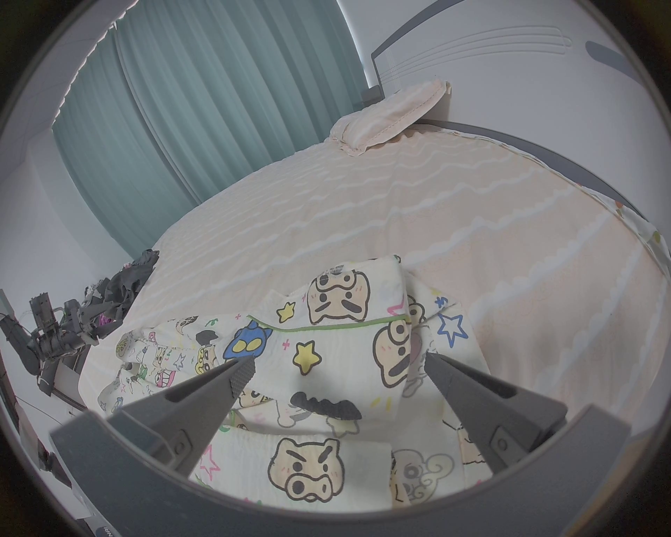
The depth of the surface at (399, 244) is 7 inches.
The distance from the camera to the surface at (170, 233) is 39 inches.
From the viewpoint of this photo, the surface at (387, 366) is 4 inches away.
The scene depth at the surface at (421, 152) is 14 inches.
